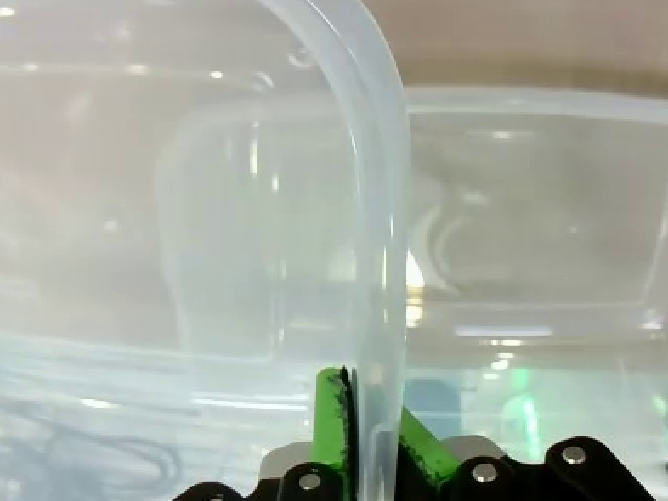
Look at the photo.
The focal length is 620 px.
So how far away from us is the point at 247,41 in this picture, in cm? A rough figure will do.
~30 centimeters
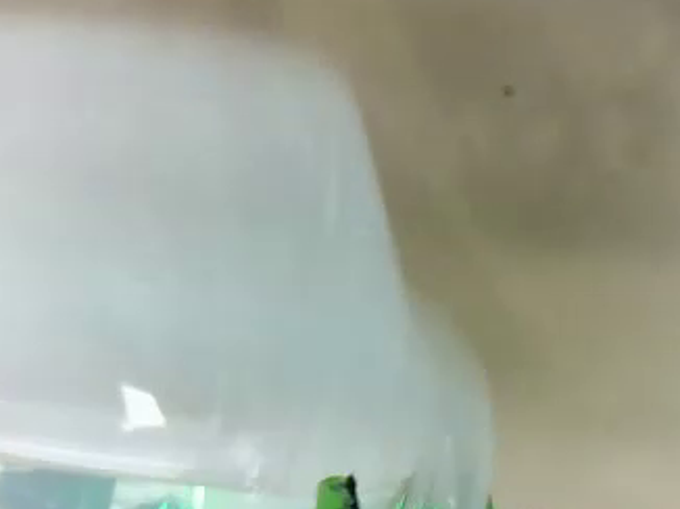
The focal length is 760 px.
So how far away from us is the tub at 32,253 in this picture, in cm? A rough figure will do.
~20 centimeters
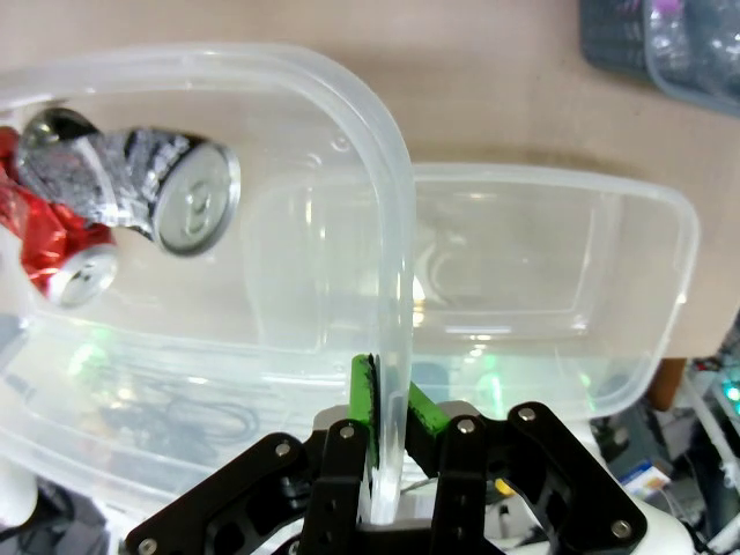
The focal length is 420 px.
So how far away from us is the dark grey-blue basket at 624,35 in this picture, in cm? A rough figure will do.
~19 centimeters
